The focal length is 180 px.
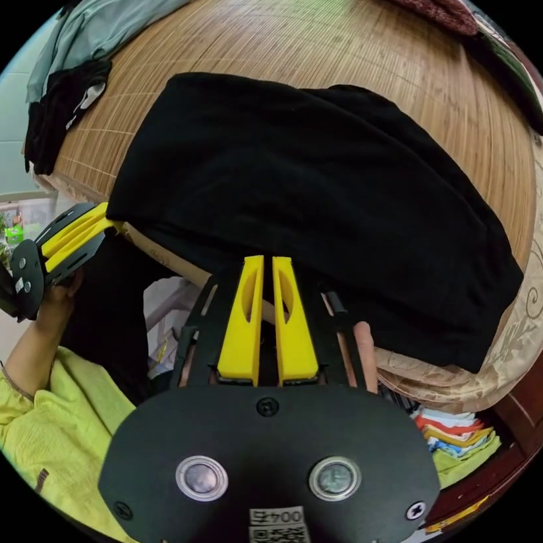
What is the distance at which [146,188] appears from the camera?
0.539ft

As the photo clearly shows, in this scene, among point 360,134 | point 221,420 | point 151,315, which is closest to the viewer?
point 221,420

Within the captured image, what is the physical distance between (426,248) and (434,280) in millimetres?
36

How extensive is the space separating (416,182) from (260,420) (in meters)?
0.202

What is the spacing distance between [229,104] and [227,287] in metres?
0.182

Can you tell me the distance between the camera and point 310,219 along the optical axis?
15.5 cm

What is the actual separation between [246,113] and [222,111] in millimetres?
27

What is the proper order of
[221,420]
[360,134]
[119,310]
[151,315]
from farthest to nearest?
[151,315], [119,310], [360,134], [221,420]

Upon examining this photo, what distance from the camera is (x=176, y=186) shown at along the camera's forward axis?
163mm

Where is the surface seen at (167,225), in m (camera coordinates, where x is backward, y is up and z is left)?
(-0.174, 0.048, 0.111)

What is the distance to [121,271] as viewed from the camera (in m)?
0.288

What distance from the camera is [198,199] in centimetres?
16.4

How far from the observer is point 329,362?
63mm

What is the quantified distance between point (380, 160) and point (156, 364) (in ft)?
2.117

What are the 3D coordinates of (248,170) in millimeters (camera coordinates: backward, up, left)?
(-153, 93, 22)

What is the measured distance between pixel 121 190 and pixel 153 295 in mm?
631

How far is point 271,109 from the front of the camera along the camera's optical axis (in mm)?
133

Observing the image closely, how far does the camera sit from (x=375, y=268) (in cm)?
15.2

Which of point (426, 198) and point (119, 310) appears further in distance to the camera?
point (119, 310)

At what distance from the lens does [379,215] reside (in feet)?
0.461

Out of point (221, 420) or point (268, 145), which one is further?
point (268, 145)

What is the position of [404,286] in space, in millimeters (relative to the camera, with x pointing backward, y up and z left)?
(-153, -16, -130)
